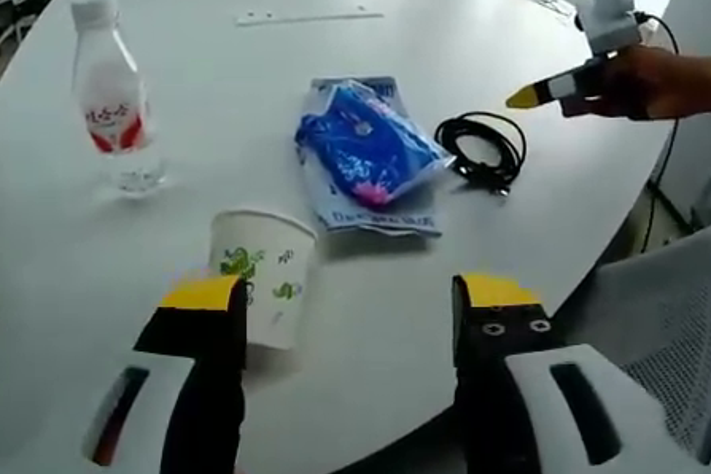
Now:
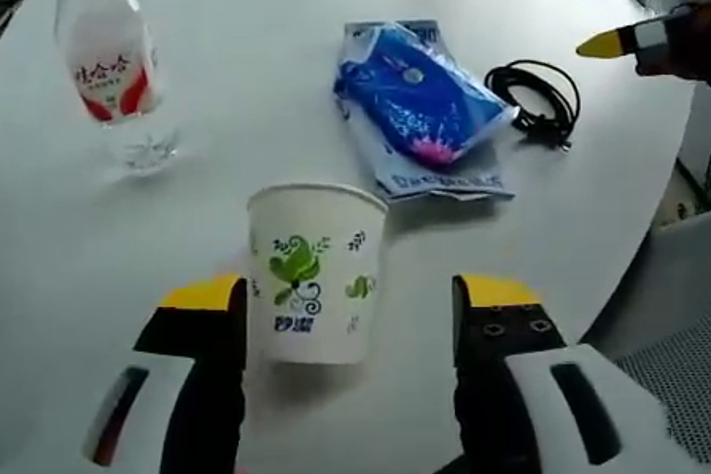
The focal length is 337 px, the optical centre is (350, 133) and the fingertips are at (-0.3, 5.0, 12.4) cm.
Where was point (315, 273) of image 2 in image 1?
[251, 275]
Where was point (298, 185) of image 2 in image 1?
[246, 211]
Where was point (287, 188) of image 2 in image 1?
[238, 214]
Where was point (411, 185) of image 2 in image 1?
[345, 220]
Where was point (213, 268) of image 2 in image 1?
[187, 275]
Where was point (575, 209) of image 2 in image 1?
[507, 247]
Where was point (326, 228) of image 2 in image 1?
[263, 244]
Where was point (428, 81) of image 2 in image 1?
[375, 134]
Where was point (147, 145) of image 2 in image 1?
[138, 173]
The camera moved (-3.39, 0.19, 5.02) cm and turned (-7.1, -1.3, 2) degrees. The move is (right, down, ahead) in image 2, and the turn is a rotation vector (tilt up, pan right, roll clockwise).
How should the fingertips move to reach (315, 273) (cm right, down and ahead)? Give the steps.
Match in image 1: (251, 275)
Lens distortion: too large to triangulate
Depth ≈ 13.0 cm
Right of the camera ≈ -1.5 cm
Down from the camera ≈ 5.8 cm
From the fingertips = (right, down, depth) - fingertips = (-1.5, 5.8, 13.0) - (-0.3, 5.0, 12.4) = (-1.2, 0.8, 0.6) cm
If I closed now, would that point be between the fingertips? maybe
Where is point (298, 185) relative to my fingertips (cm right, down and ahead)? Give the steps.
Match in image 1: (246, 211)
Lens distortion: too large to triangulate
Depth ≈ 15.1 cm
Right of the camera = (x - centre x) · depth / focal length = (298 - 350) · 15.1 / 337 = -2.3 cm
Down from the camera = (y - centre y) · depth / focal length = (185 - 133) · 15.1 / 337 = 2.3 cm
From the fingertips = (right, down, depth) - fingertips = (-2.3, 2.3, 15.1) - (-0.3, 5.0, 12.4) = (-2.0, -2.7, 2.7) cm
If I closed now, would that point be between the fingertips? no
